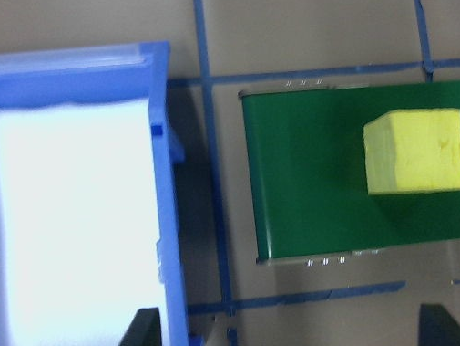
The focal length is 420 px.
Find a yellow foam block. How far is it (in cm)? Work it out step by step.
Location: (414, 147)
Edges: (413, 110), (418, 192)
Span in pixels = sqrt((418 - 413)**2 + (192 - 110)**2) = 82 px
Physical span ~ 6.5 cm
Depth = focal length * physical span / span in pixels = 420 * 6.5 / 82 = 33.3 cm
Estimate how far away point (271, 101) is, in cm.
37.7
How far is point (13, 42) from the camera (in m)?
0.438
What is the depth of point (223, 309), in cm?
42.3
